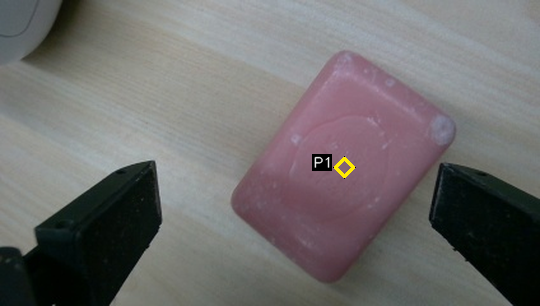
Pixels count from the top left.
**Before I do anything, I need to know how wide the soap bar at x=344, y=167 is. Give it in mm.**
49 millimetres

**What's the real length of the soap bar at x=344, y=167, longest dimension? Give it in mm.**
75 millimetres

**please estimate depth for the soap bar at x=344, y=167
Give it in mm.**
98 millimetres

